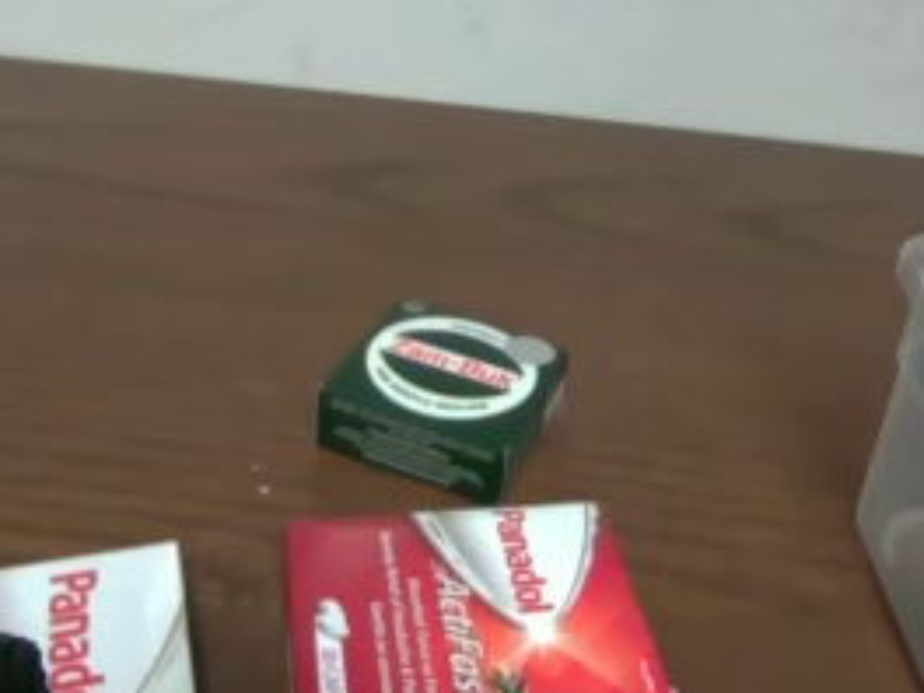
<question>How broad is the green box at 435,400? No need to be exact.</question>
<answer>0.07 m</answer>
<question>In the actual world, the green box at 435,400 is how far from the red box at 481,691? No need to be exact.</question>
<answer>Approximately 0.11 m.</answer>
